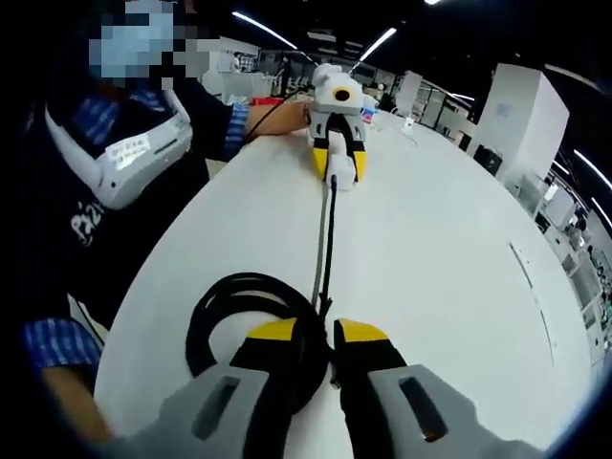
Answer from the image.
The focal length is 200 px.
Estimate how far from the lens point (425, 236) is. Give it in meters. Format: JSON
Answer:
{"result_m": 0.240}
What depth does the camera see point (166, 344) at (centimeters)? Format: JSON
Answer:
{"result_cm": 9.5}
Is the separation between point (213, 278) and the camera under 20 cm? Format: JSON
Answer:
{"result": true}
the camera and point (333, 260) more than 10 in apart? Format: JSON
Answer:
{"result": false}
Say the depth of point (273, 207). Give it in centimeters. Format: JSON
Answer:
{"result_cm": 22.2}
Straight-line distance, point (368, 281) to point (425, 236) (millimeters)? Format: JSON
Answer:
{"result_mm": 123}
